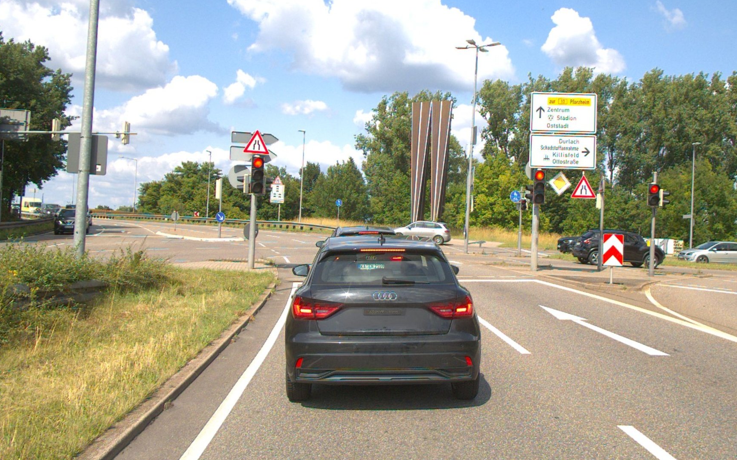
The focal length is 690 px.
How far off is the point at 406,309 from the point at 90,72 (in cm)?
747

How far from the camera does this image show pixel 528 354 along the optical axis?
8162mm

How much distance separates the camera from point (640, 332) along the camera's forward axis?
10090 mm

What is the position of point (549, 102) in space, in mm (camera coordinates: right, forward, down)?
(6159, 23411, -4162)

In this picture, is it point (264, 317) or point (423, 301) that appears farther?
point (264, 317)

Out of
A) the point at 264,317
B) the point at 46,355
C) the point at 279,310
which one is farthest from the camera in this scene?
the point at 279,310

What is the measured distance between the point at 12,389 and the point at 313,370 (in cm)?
232

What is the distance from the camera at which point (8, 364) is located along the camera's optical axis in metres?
6.06

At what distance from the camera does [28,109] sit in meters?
42.9

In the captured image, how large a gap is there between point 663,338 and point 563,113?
15.0 metres

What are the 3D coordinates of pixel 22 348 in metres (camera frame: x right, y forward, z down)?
(-3.37, 6.85, 1.10)

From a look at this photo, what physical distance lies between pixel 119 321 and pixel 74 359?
215cm

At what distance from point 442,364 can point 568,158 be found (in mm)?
18952

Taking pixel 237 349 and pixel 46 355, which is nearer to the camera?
pixel 46 355

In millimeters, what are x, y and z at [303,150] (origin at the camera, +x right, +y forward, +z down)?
(-5677, 60353, -6559)

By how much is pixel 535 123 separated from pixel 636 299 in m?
10.4

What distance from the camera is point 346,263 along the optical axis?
610 cm

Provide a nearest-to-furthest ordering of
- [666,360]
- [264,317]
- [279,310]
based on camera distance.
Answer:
[666,360]
[264,317]
[279,310]

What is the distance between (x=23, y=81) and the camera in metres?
42.6

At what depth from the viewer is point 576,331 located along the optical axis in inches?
399

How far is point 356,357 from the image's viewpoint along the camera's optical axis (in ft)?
18.5

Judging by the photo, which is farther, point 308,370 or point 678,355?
point 678,355

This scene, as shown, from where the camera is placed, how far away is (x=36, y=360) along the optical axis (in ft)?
21.1
